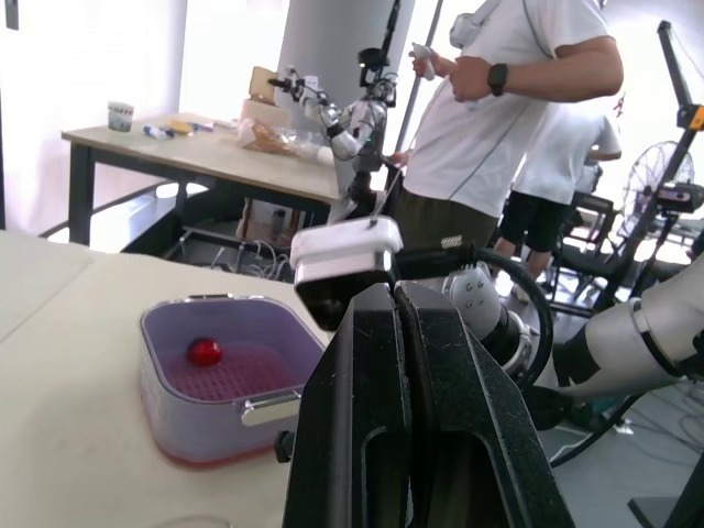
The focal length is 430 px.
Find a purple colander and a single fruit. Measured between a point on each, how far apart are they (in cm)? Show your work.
Purple colander: pixel (248, 373), depth ≈ 41.5 cm
Single fruit: pixel (204, 352), depth ≈ 41.1 cm
Difference across the image ≈ 4.6 cm
Depth difference = 41.5 - 41.1 = 0.4 cm
Distance = sqrt(difference across the image^2 + depth difference^2) = sqrt(4.6^2 + 0.4^2) = 4.6 cm
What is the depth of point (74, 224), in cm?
120.8
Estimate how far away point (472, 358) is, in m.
0.067
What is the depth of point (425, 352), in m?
0.067
